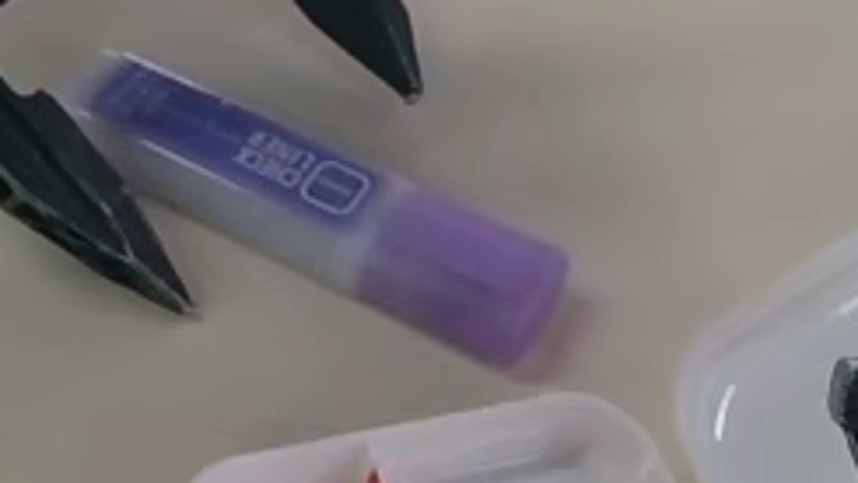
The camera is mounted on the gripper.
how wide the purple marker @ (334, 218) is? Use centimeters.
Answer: 2.5 cm
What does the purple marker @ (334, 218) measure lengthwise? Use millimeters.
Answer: 112 mm
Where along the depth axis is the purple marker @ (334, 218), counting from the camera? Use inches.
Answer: 11.2 in
